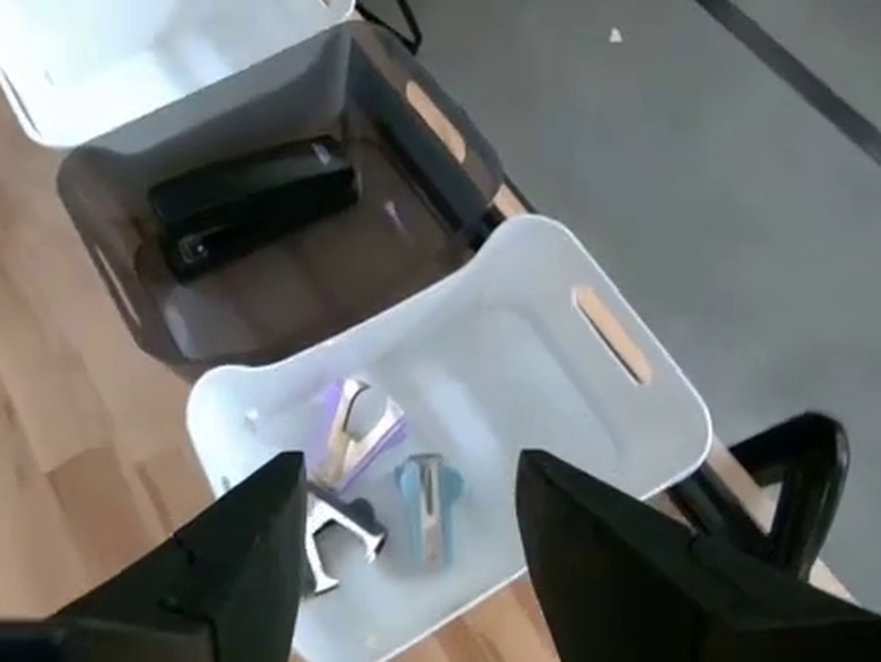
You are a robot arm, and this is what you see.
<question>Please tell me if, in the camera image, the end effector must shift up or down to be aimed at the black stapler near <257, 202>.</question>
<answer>Up</answer>
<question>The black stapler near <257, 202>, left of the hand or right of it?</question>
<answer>Left</answer>
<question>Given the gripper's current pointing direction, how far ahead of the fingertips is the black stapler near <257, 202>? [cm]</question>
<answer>About 27.7cm</answer>
